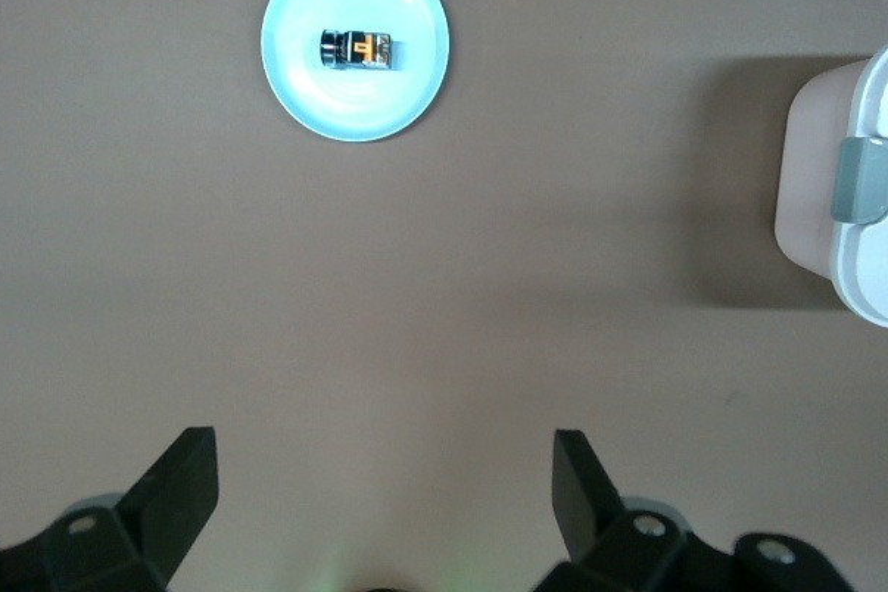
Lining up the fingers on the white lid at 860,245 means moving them 34.9 cm to the right and 3.8 cm up.
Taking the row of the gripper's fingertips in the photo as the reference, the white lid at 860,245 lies above it.
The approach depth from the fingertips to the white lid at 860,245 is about 27.8 cm.
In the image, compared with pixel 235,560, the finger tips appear higher.
